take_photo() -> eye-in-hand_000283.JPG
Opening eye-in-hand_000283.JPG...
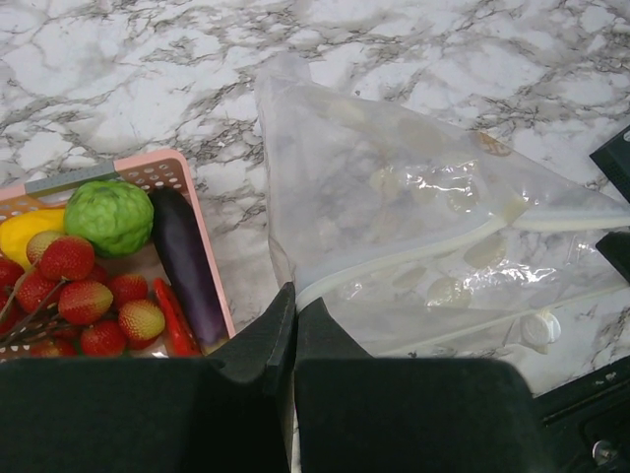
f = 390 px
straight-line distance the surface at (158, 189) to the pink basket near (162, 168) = 3.0 cm
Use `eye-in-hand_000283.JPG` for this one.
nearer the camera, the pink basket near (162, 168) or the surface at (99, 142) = the pink basket near (162, 168)
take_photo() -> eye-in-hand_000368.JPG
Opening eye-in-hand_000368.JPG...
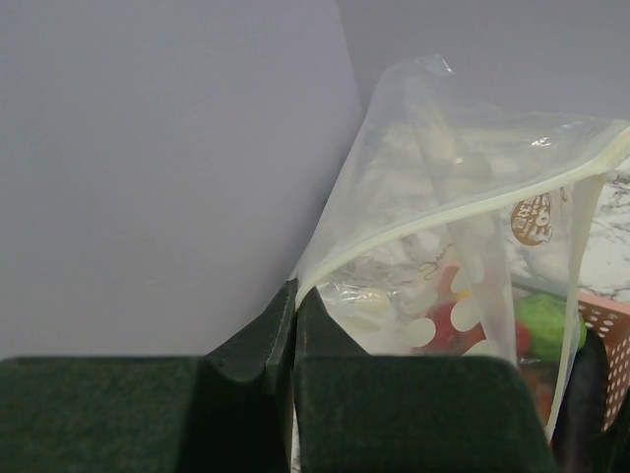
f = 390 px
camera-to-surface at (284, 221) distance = 65.6 cm
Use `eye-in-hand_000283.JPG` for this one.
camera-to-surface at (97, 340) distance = 32.6 cm
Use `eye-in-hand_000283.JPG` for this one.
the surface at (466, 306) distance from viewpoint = 20.9 cm
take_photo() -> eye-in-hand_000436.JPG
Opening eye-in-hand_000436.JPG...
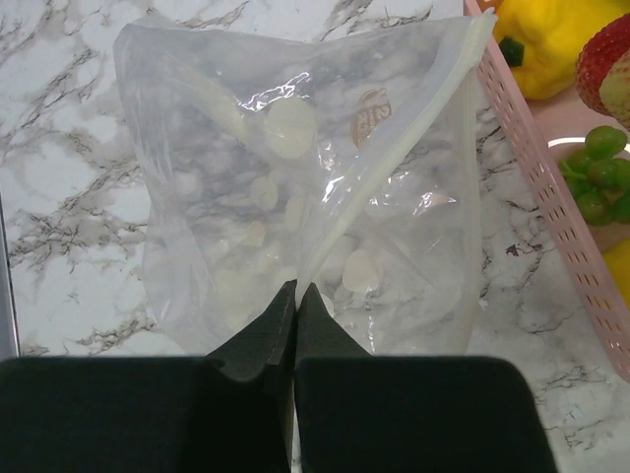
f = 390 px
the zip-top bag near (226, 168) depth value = 35.9 cm
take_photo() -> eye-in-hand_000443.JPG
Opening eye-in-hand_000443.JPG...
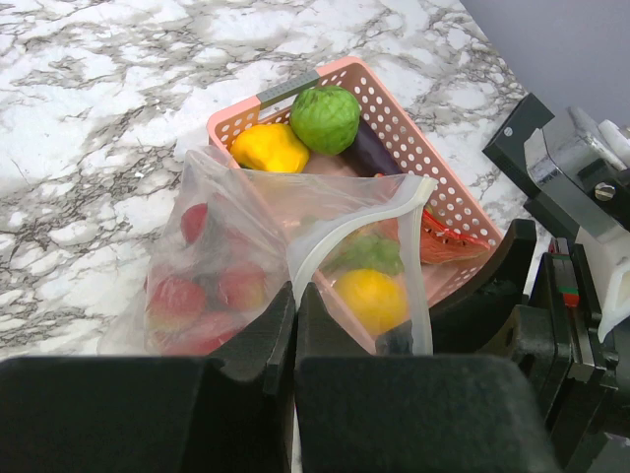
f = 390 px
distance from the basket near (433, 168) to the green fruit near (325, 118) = 14.5 cm
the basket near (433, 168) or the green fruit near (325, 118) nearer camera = the green fruit
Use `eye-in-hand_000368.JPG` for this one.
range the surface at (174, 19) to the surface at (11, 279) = 29.8 cm
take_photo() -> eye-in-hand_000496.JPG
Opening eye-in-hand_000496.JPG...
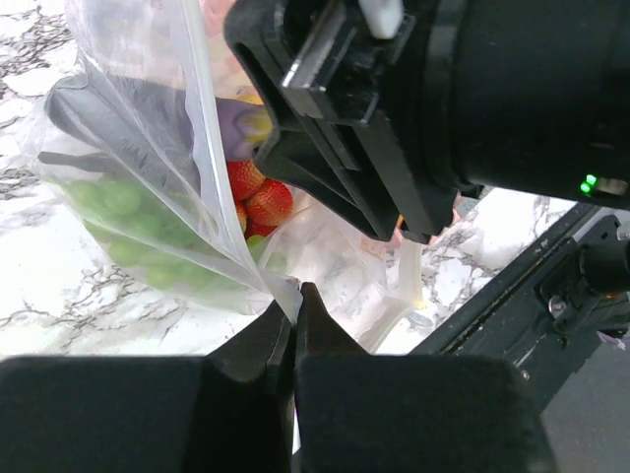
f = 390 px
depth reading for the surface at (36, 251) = 28.1 cm
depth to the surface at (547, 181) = 8.6 cm
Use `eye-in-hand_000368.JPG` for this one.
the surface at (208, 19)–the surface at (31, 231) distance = 29.5 cm
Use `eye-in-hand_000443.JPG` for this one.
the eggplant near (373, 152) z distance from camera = 45.2 cm
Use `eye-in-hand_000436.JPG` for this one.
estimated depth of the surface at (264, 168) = 34.8 cm
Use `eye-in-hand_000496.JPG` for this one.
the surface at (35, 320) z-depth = 27.3 cm
